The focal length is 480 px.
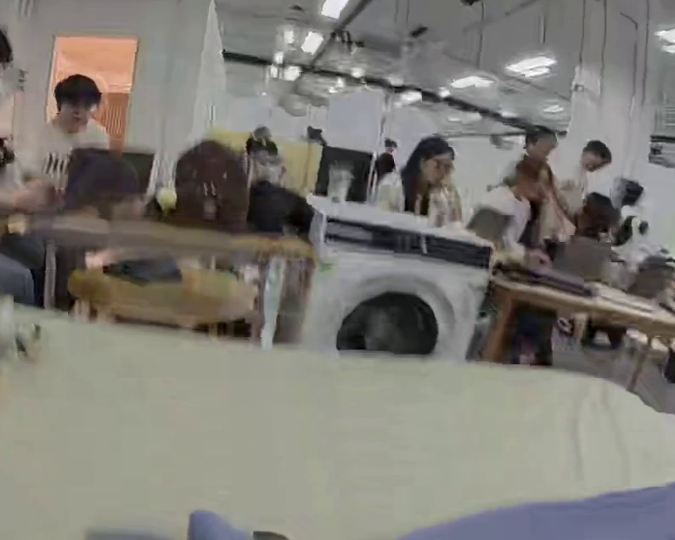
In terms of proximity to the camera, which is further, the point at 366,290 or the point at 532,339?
the point at 532,339

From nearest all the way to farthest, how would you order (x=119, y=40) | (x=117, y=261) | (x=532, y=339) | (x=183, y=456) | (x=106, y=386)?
(x=183, y=456) → (x=106, y=386) → (x=117, y=261) → (x=532, y=339) → (x=119, y=40)

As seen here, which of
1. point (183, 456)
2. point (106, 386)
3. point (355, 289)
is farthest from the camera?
point (355, 289)

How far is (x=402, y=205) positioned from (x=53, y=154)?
1602mm

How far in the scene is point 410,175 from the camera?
2288mm

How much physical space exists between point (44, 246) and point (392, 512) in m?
1.479

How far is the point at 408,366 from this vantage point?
1.107m

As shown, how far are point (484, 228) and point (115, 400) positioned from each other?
1.685m

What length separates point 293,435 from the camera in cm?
68.7

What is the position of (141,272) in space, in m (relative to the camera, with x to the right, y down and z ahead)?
(-0.795, -0.001, 1.863)

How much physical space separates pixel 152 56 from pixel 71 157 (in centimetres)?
493.6

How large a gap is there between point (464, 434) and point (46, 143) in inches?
78.64

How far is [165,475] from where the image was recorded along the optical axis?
0.518 m

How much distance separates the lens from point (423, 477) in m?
0.652

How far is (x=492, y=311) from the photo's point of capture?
5.478ft

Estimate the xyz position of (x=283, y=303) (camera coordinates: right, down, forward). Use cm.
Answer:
(-18.4, 11.4, 164.1)

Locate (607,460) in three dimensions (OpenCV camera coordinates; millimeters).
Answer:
(535, 339, 804)

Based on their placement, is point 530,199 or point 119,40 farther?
point 119,40

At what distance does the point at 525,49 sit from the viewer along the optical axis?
7.296m

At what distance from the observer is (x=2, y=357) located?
619 mm

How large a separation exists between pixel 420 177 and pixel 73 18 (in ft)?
17.267

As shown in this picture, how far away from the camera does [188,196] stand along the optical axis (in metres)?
1.324

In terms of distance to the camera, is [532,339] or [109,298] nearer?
[109,298]
